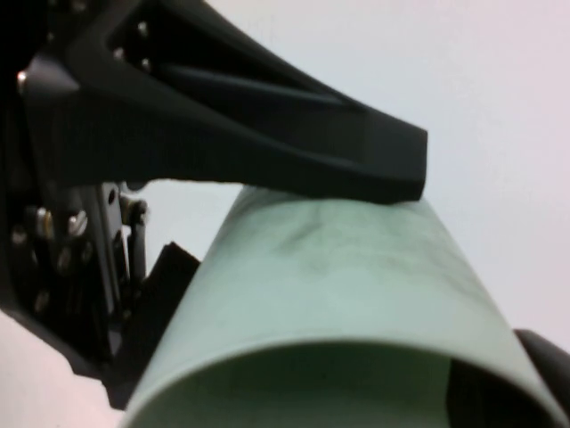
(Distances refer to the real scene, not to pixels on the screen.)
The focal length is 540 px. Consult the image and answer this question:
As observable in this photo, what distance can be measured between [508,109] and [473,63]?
0.049 meters

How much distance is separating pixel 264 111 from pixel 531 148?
0.404 m

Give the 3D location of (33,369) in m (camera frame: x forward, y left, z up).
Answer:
(0.552, 0.248, -0.152)

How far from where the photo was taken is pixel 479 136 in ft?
1.549

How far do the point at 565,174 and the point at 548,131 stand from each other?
39 mm

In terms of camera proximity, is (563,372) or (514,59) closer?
(563,372)

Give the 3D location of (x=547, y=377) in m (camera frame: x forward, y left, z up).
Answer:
(0.093, -0.046, -0.027)

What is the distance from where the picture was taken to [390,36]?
0.464 metres

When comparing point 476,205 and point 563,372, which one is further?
point 476,205

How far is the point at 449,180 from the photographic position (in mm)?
485

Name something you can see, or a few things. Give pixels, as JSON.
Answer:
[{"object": "cup", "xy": [330, 284]}]

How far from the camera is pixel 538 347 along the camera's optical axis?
0.336 ft

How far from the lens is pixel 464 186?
0.486m

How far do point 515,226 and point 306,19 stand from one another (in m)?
0.261

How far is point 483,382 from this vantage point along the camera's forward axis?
3.54 inches

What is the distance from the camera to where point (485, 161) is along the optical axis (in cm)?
47.7

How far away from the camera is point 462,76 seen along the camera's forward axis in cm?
45.8
